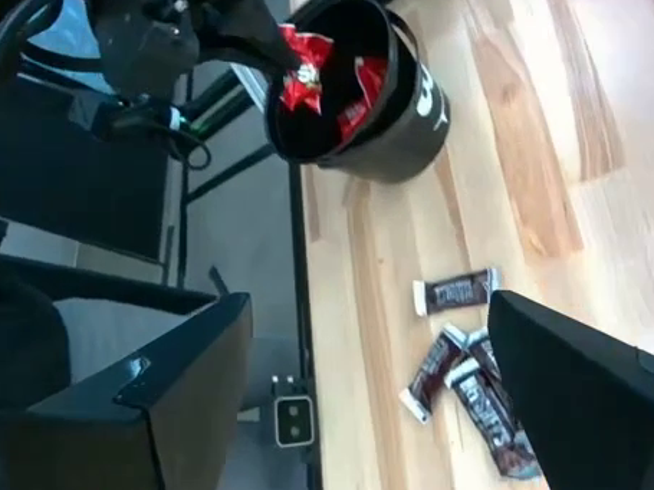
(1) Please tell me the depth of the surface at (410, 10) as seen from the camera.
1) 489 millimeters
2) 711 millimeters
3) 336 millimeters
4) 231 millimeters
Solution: 1
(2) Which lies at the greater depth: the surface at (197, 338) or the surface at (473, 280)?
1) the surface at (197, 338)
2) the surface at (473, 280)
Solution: 2
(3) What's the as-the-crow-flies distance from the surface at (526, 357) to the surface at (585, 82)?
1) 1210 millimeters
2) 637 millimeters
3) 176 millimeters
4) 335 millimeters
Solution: 4
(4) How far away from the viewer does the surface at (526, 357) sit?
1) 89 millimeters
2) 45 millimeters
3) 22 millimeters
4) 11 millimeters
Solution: 1
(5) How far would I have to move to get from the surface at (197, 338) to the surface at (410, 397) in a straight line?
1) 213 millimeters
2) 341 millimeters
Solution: 2
